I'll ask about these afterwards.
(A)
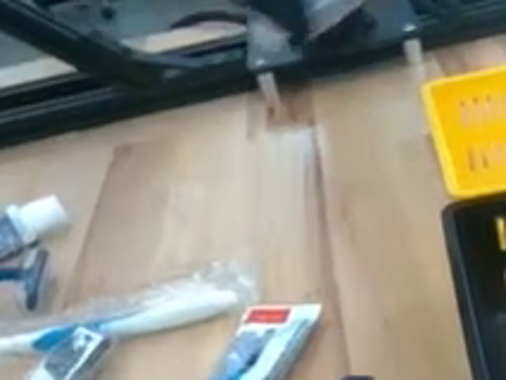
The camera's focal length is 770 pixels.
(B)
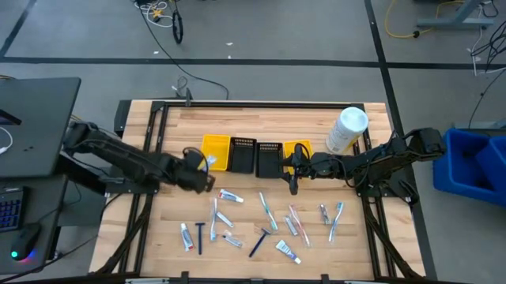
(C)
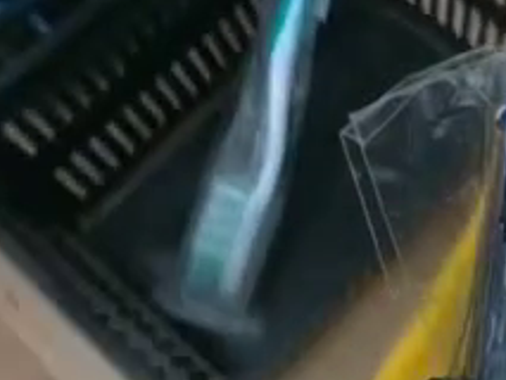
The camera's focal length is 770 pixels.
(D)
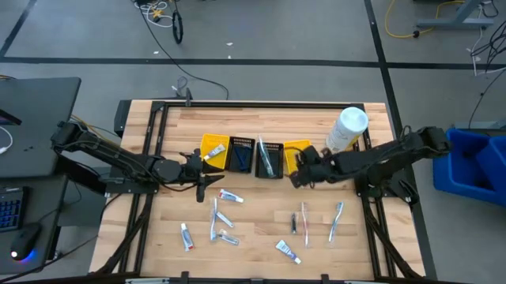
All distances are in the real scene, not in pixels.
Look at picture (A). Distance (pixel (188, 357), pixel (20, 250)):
0.162 m
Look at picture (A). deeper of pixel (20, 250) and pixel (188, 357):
pixel (20, 250)
